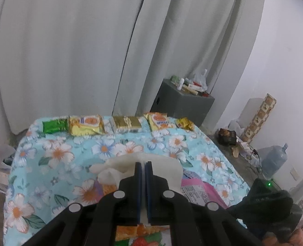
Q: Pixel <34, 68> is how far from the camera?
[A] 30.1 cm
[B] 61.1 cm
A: [B] 61.1 cm
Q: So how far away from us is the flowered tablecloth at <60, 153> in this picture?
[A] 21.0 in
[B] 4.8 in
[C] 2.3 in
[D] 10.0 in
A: [D] 10.0 in
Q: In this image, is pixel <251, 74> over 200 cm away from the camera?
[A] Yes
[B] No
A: [B] No
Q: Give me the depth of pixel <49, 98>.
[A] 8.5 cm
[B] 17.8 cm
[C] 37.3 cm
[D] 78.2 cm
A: [D] 78.2 cm
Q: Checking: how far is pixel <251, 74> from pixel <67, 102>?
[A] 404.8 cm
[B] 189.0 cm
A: [B] 189.0 cm
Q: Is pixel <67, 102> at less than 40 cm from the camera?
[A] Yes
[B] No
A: [B] No
